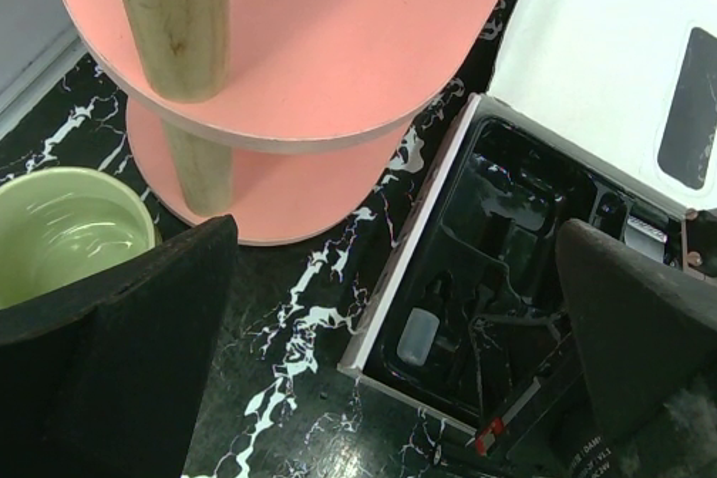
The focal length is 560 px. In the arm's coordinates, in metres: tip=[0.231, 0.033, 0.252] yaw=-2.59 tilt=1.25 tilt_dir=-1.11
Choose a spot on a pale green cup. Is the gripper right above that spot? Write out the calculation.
Pale green cup: at (47, 239)
Where the gripper would land: (299, 319)
Gap right in the image ≈ -0.154 m
Gap up in the image ≈ 0.036 m
Image right, in the arm's axes = (cos(yaw), sin(yaw)) = (cos(-2.59), sin(-2.59)) = (-0.852, -0.524)
Image up, in the arm's axes = (-sin(yaw), cos(yaw)) = (0.524, -0.852)
Move = gap right × image right + gap up × image up = -0.154 × (-0.852, -0.524) + 0.036 × (0.524, -0.852) = (0.150, 0.050) m
New position = tip + move = (0.231, 0.033) + (0.150, 0.050) = (0.381, 0.083) m
Distance to move = √(0.150² + 0.050²) = 0.158 m
Lined up (within 0.02 m)? 0.158 ≥ 0.02, so no
